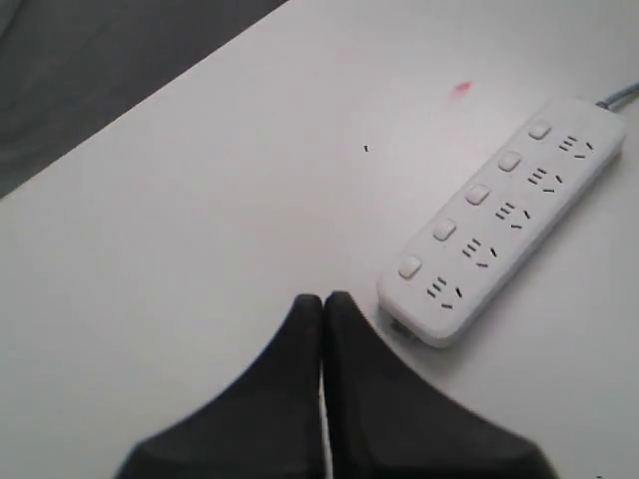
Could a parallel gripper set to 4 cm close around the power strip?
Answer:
No.
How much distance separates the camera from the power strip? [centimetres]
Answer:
38.8
